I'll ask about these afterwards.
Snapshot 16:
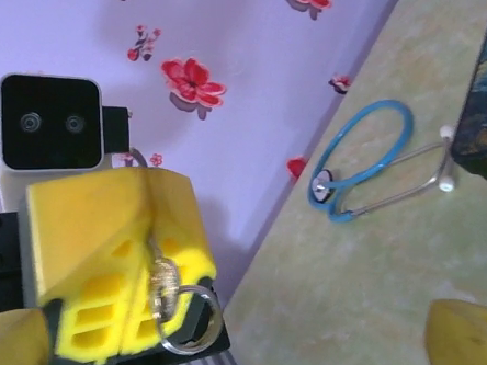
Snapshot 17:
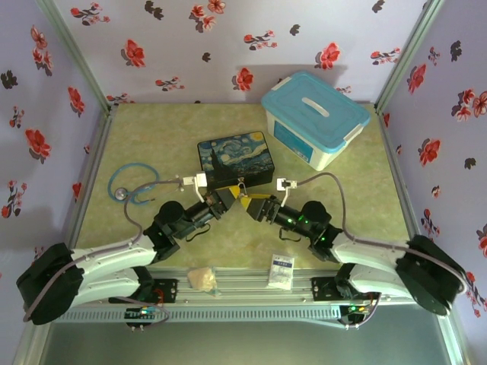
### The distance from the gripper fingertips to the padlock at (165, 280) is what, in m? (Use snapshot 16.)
Close to 0.019 m.

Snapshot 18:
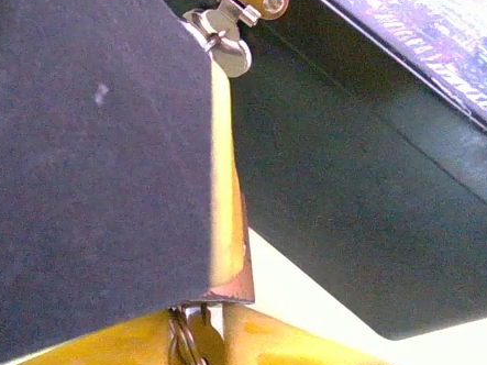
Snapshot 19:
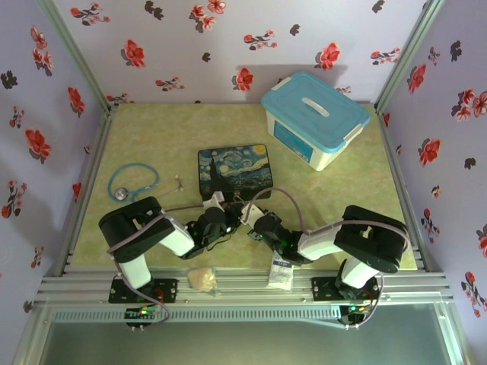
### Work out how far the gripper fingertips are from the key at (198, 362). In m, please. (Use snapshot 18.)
That's about 0.014 m.

